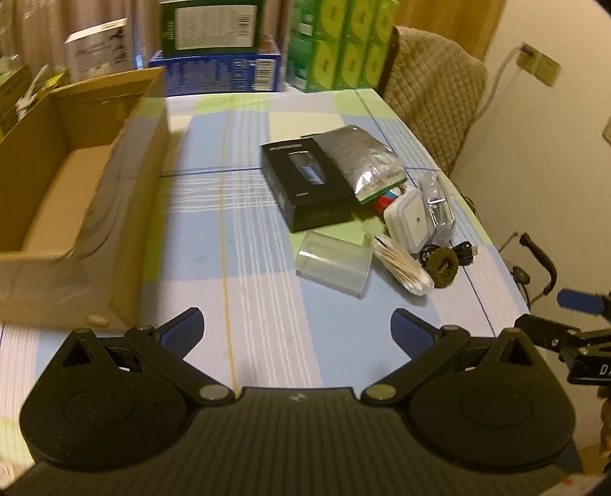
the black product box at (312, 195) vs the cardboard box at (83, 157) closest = black product box
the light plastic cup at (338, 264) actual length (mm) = 74
